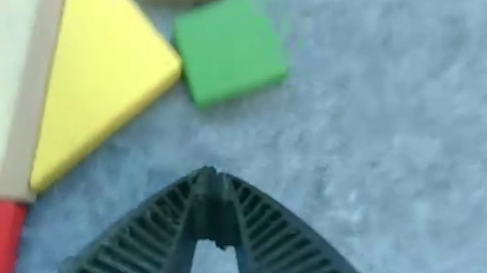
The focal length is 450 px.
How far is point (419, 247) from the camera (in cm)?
15.3
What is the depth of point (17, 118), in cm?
16.3
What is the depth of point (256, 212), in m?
0.106
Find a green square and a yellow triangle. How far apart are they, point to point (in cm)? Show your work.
Green square: at (231, 50), depth ≈ 16.3 cm
Yellow triangle: at (105, 71), depth ≈ 16.4 cm
Offset in the image plane ≈ 4.7 cm
Depth offset = 16.4 − 16.3 = 0.1 cm
Straight-line distance = √(offset in the image plane² + depth offset²) = √(4.7² + 0.1²) = 4.7 cm
